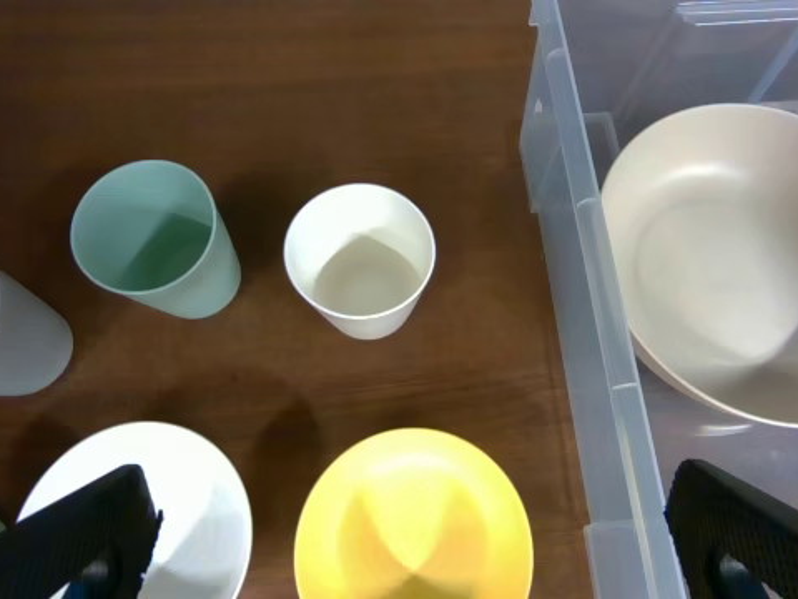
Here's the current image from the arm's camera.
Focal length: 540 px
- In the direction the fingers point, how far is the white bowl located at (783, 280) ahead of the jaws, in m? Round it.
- 0.26 metres
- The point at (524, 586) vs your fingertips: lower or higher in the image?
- lower
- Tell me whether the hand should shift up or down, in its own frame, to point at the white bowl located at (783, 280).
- down
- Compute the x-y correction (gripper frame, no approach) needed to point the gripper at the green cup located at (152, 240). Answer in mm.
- 168 millimetres to the left and 43 millimetres down
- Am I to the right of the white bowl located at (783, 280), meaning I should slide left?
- no
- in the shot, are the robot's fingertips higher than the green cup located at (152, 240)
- no
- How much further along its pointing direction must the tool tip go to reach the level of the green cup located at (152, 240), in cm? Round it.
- 25 centimetres
